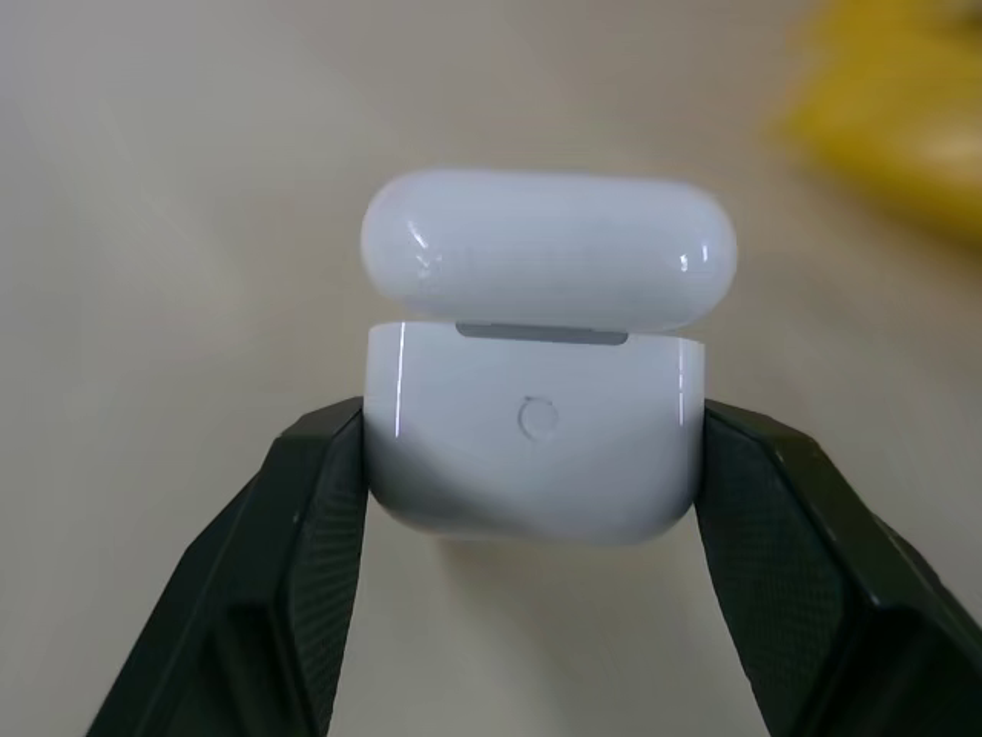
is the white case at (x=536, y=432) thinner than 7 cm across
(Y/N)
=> Y.
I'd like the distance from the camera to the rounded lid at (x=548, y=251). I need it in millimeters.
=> Roughly 78 mm.
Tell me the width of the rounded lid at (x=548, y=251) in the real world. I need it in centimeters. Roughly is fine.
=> Roughly 2 cm.
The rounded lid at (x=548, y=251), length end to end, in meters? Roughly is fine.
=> Around 0.05 m long.
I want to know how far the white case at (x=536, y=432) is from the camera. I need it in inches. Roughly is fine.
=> The white case at (x=536, y=432) sits about 3 in away.
